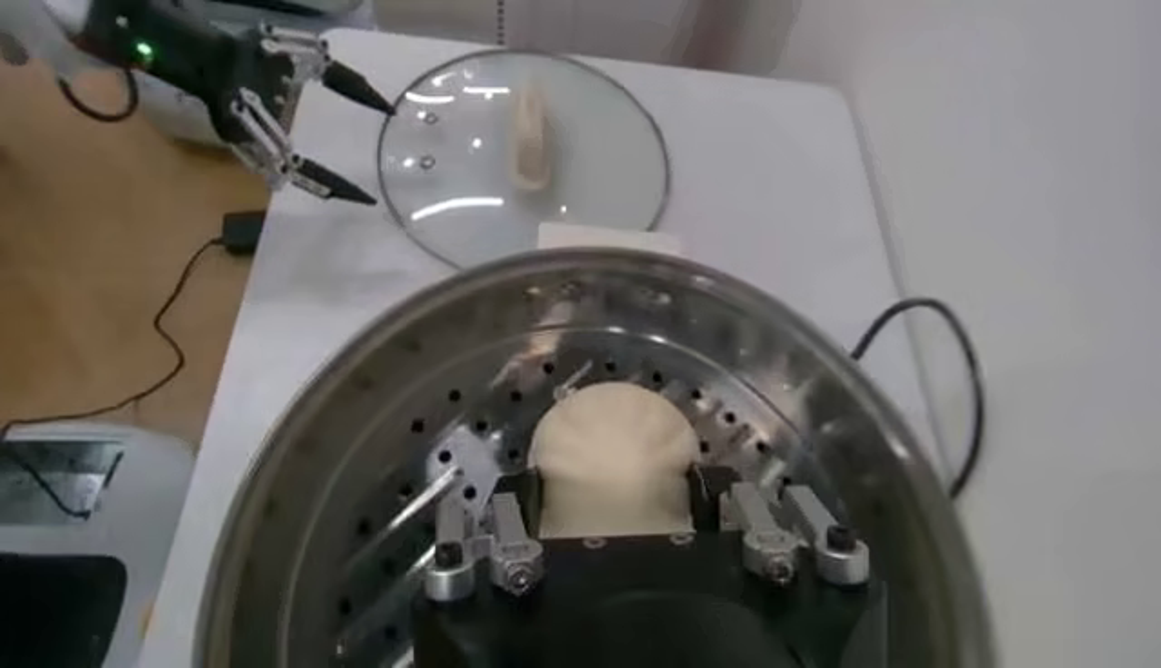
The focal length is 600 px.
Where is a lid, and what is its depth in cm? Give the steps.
Position in the image: (521, 144)
Edge pixels: (379, 178), (654, 122)
Size in pixels = √((654 − 379)² + (178 − 122)²) = 281 px
Actual size ≈ 28.2 cm
Distance from the camera = focal length × actual size ÷ size in pixels = 600 × 28.2 ÷ 281 = 60.2 cm
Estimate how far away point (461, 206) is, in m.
0.546
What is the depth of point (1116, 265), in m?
0.378
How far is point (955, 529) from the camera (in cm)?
26.1
